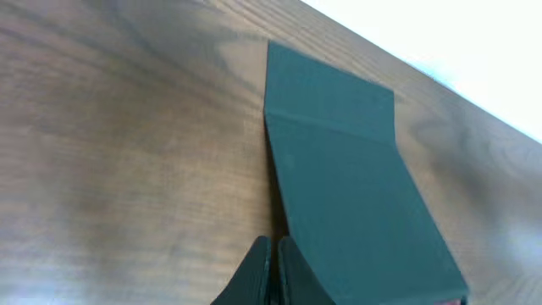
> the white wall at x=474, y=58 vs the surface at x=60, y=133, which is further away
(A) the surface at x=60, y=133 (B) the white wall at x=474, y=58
(B)
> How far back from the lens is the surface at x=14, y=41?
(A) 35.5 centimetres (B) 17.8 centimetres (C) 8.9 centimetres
(B)
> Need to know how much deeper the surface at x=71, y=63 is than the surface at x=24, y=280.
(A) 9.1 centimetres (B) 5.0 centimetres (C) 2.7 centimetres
(C)
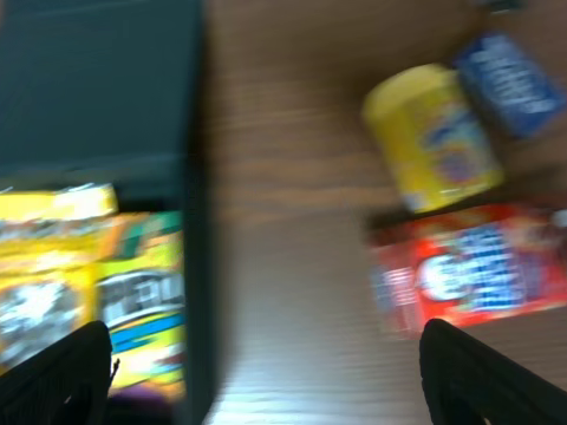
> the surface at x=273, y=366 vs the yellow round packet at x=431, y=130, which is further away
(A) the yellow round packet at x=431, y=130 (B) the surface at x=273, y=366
(B)
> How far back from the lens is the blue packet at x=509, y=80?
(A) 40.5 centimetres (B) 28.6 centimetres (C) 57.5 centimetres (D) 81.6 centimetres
(B)
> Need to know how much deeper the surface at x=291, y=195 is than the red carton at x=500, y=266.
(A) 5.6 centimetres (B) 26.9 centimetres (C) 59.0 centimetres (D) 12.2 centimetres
(A)
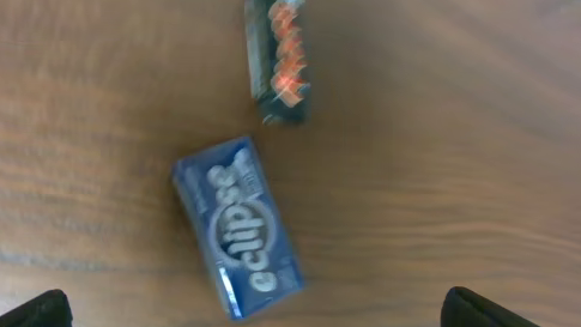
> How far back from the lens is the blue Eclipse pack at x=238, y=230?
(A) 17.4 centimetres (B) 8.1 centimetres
(A)
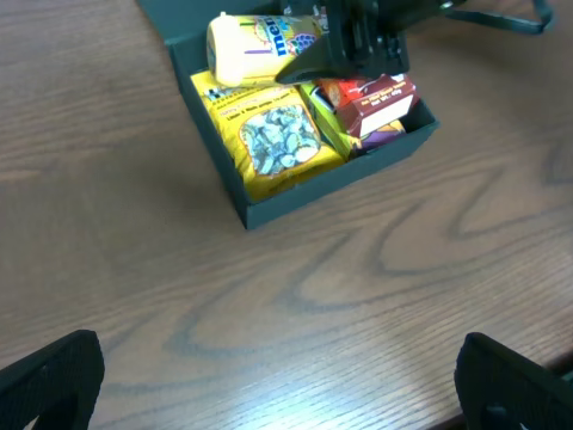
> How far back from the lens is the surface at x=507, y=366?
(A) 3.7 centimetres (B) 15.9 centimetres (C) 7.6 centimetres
(C)
